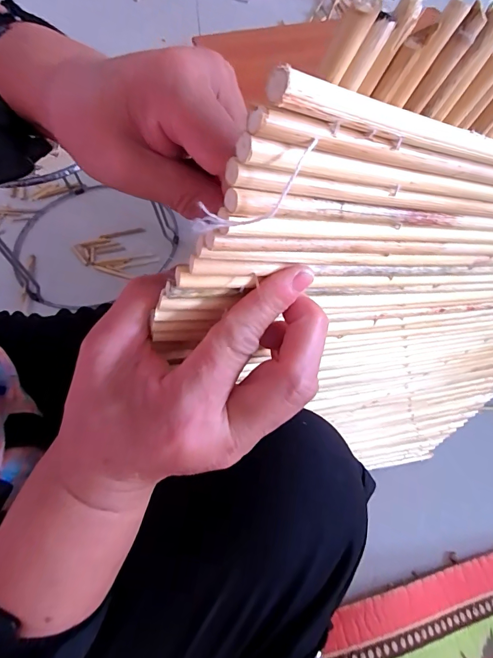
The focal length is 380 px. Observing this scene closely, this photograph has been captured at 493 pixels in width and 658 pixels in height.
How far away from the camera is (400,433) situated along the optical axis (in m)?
0.505

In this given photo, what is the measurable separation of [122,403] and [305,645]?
17.6 centimetres

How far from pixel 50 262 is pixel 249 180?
2.951 ft

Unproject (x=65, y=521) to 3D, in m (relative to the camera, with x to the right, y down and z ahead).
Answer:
(-0.077, 0.081, 0.193)

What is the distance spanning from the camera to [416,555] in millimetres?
601

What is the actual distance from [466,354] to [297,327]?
0.907 feet

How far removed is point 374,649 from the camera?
0.536 meters

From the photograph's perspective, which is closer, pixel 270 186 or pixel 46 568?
pixel 270 186

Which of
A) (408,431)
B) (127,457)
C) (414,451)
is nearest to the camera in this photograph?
(127,457)

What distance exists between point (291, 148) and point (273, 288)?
0.063 m

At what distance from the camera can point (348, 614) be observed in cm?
56.1

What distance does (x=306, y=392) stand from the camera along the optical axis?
0.155m

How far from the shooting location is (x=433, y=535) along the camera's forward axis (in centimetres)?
61.4

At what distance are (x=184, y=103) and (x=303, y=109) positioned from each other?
6.0cm

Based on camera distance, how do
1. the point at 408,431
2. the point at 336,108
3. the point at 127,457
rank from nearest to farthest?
the point at 336,108 → the point at 127,457 → the point at 408,431

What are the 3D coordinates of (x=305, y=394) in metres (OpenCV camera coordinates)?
(0.024, 0.024, 0.155)

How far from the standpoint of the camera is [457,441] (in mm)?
674

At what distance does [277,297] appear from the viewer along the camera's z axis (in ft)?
0.522

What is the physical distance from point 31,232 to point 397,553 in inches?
37.71

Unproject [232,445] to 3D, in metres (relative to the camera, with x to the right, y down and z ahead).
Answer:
(-0.004, 0.044, 0.166)

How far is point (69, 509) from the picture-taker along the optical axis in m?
0.194

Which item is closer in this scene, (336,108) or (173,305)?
(336,108)
